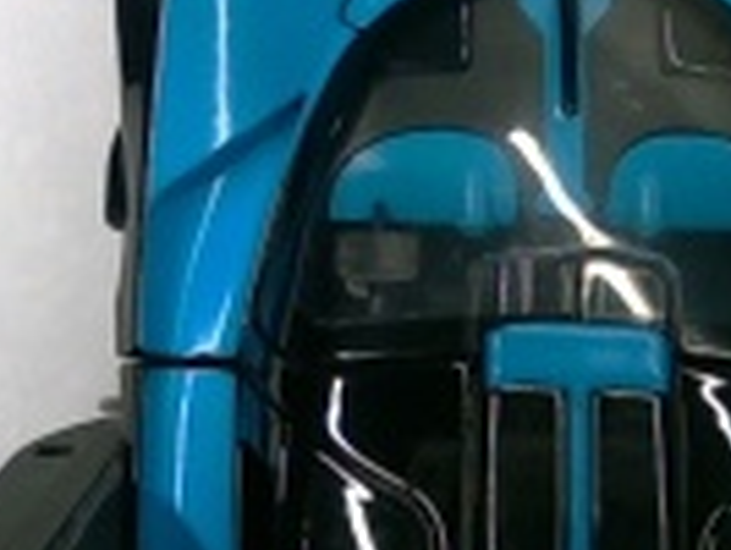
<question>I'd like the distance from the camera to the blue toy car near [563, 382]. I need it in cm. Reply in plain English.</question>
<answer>Estimated at 7.7 cm.</answer>
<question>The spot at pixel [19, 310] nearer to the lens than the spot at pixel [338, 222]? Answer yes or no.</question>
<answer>no</answer>
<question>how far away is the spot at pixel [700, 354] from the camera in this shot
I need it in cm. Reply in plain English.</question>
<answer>7.8 cm or so.</answer>
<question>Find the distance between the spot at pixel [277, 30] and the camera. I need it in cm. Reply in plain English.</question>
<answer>Roughly 8.5 cm.</answer>
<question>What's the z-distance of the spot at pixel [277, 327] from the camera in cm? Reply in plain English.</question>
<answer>About 8.2 cm from the camera.</answer>
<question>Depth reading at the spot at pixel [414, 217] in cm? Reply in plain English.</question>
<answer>About 8.2 cm from the camera.</answer>
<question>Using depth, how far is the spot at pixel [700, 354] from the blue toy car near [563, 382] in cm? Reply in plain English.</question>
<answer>roughly 0.9 cm</answer>
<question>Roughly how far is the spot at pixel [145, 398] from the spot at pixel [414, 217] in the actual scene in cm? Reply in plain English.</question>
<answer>I get 2.2 cm.</answer>
